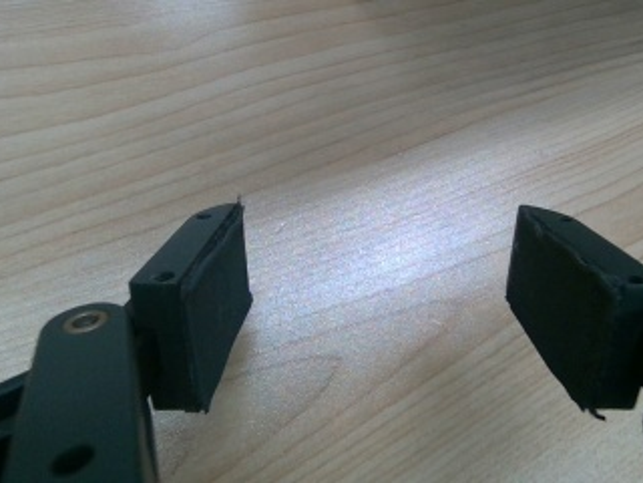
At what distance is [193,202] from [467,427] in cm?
9.9

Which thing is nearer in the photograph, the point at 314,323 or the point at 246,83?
the point at 314,323

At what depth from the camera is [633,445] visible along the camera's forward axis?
0.370 ft

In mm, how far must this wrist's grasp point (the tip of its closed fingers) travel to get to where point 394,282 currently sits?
20

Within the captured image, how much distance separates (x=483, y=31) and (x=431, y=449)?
17.2 cm

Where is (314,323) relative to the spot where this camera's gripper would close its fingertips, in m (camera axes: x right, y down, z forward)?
(-0.019, 0.020, 0.009)

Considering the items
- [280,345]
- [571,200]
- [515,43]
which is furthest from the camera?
[515,43]

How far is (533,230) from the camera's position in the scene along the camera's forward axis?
9.0 cm

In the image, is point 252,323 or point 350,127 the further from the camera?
point 350,127

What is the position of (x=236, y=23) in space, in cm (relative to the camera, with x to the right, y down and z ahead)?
(-3.3, -8.4, 16.9)

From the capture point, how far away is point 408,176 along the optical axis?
0.480 feet

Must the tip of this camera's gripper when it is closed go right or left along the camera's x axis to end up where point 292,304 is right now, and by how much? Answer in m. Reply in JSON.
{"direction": "left", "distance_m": 0.026}

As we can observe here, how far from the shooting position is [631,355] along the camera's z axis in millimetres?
69

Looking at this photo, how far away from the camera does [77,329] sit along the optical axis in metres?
0.069

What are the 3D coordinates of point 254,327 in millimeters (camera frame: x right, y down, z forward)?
(-18, 23, 117)

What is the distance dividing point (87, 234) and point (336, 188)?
72mm

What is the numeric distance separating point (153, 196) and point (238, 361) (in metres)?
0.055

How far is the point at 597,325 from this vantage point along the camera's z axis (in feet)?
0.233

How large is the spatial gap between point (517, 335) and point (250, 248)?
82mm

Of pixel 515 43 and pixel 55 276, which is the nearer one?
pixel 55 276

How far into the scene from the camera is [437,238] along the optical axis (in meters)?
0.136

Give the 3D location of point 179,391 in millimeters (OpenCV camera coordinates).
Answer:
(-24, 25, 75)

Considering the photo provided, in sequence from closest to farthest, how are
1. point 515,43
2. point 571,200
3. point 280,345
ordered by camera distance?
point 280,345
point 571,200
point 515,43

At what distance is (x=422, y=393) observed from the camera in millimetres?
114

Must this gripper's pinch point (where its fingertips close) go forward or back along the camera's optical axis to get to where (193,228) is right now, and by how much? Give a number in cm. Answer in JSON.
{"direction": "back", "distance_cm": 2.3}

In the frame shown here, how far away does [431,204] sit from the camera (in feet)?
0.466

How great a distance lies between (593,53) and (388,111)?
114mm
